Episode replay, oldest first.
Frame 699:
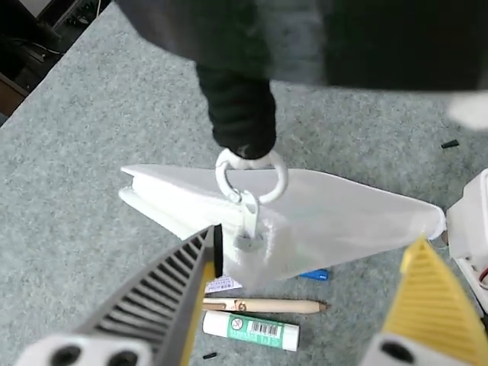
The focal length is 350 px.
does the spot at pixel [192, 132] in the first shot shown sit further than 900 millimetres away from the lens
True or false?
false
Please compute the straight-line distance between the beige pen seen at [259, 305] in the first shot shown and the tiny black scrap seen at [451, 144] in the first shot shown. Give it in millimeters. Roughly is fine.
around 226 millimetres
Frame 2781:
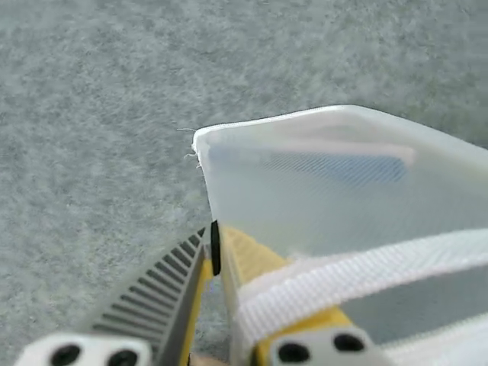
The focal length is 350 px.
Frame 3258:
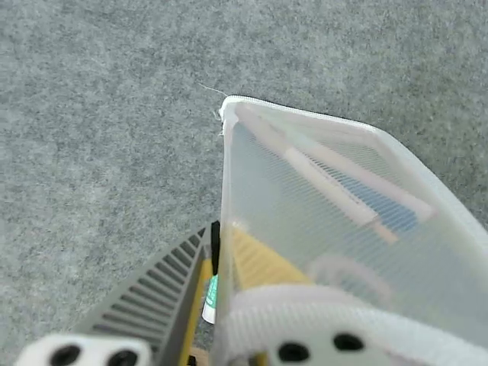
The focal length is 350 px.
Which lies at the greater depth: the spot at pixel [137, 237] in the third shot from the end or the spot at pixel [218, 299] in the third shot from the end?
the spot at pixel [137, 237] in the third shot from the end
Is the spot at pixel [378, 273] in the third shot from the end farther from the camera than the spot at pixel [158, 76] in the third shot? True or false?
true
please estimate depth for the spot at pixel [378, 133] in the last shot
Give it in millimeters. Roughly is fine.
around 219 millimetres
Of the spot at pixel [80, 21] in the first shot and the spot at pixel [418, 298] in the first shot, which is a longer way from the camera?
the spot at pixel [80, 21] in the first shot
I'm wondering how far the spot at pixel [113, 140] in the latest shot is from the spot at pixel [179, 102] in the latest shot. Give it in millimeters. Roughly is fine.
around 52 millimetres
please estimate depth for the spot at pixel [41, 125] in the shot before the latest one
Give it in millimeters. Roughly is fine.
around 250 millimetres
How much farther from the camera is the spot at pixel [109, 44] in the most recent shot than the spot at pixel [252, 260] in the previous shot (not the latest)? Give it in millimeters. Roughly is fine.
145 millimetres
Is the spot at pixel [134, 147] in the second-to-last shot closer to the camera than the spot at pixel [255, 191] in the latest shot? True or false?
false
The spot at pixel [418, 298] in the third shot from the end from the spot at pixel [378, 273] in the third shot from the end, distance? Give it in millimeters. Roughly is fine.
around 215 millimetres
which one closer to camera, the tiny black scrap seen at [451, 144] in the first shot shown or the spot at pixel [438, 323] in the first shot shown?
the spot at pixel [438, 323] in the first shot shown
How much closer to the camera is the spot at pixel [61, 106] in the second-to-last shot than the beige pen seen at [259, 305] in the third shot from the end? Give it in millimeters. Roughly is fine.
55 millimetres
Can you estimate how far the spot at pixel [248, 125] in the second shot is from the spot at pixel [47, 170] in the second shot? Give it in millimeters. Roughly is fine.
around 150 millimetres
